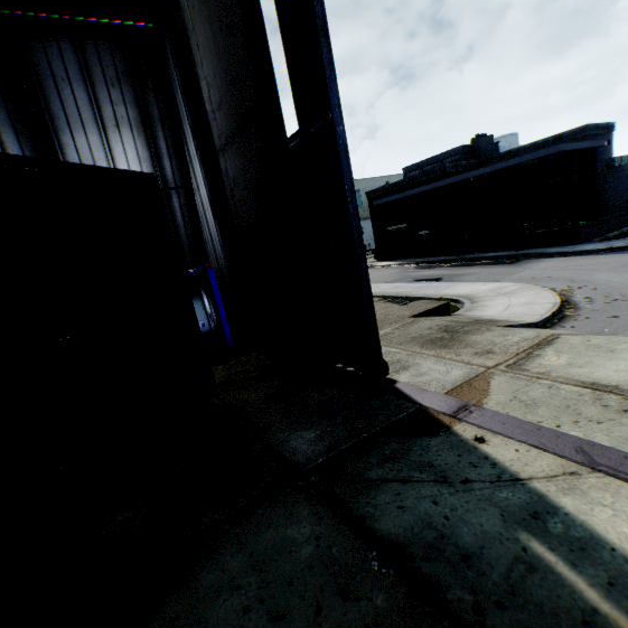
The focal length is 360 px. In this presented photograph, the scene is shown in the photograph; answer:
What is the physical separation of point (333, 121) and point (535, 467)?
5947 mm

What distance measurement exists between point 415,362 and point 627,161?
3116 cm

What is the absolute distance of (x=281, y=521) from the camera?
4128 mm

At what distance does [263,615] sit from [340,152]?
6.44m

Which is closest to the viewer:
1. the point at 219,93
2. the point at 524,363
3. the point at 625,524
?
the point at 625,524

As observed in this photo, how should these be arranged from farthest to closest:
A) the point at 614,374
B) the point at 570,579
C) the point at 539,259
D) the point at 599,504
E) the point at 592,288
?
the point at 539,259, the point at 592,288, the point at 614,374, the point at 599,504, the point at 570,579

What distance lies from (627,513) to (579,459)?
77cm

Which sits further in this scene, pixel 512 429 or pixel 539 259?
pixel 539 259

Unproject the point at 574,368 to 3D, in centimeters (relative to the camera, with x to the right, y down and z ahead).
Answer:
(459, 98, 633)

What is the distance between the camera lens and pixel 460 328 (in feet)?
32.0

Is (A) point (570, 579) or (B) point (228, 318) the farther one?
(B) point (228, 318)

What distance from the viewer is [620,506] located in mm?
3462

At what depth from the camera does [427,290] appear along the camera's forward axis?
718 inches

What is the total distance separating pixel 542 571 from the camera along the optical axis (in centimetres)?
299

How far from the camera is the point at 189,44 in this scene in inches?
406

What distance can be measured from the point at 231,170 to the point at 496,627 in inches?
420

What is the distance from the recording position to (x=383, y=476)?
14.9 ft

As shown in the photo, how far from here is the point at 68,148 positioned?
1189 centimetres

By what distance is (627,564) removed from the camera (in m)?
2.91

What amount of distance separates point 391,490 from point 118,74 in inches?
579

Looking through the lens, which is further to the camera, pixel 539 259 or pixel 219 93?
pixel 539 259

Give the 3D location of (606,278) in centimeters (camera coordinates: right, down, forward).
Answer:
(1158, -138, 1443)

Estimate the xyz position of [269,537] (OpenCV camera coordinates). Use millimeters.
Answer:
(-501, 2524, 3912)
